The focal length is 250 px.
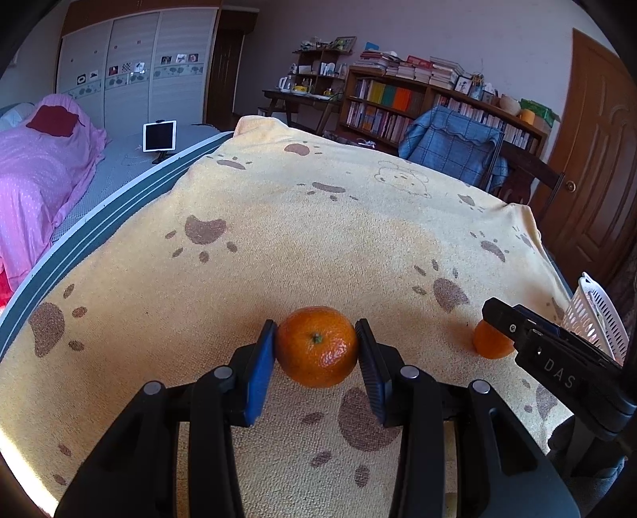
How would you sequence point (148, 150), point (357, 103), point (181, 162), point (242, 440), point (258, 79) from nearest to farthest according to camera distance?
point (242, 440)
point (181, 162)
point (148, 150)
point (357, 103)
point (258, 79)

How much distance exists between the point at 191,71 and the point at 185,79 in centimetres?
14.1

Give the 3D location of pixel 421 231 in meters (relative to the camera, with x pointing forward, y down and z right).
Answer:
(0.262, -0.036, 0.120)

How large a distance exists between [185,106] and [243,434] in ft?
12.525

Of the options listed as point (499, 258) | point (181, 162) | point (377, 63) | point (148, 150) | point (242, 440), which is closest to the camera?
point (242, 440)

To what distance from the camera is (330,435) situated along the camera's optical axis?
10.8cm

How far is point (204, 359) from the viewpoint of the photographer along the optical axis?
12.6cm

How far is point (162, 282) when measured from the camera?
15.6 cm

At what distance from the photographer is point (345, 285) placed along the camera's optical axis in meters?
0.190

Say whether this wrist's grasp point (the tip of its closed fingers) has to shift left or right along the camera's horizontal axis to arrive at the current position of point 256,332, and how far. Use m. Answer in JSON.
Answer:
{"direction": "left", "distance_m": 0.038}

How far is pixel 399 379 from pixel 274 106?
3.242 metres

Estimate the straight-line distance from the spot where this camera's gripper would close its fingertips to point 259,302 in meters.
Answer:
0.053

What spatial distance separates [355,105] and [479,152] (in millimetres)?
1245

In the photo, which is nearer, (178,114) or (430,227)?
(430,227)

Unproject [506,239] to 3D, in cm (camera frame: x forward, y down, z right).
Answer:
(31.2, -3.9, 31.1)

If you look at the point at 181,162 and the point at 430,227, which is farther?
the point at 181,162

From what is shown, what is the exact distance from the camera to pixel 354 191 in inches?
11.81

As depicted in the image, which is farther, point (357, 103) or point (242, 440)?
point (357, 103)

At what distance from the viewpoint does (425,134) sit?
1186 mm

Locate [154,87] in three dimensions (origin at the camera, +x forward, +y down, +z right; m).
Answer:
(2.094, -2.365, -2.180)

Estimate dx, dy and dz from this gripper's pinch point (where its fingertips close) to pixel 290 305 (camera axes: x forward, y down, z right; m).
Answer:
(0.037, -0.005, -0.018)

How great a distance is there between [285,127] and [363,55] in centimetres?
183.0

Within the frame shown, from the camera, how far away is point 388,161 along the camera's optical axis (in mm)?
418

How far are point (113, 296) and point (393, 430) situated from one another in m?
0.208

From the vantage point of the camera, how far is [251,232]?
213mm

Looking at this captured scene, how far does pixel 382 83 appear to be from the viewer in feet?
5.033

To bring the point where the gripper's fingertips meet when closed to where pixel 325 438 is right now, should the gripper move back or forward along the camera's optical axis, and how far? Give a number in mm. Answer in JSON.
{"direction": "back", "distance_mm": 24}
